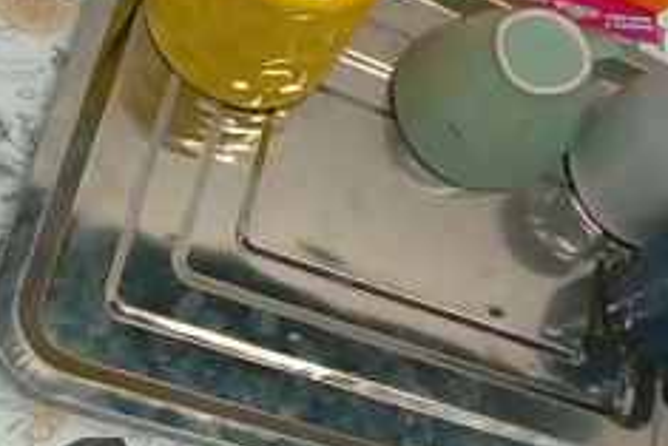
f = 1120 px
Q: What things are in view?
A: A shiny metal tray, a yellow cup-like object, a green mug, a greyish cup-like object, a dark blue object, a pink and orange item, and a floral-patterned surface.
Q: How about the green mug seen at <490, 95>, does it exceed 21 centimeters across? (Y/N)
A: N
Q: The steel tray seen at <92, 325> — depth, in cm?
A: Around 43.9 centimeters.
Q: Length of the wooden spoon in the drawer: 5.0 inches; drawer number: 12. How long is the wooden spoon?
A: 5.0 inches
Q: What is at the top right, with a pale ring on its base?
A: It is a green mug turned upside down.
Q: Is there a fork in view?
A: No, there is no fork in view.
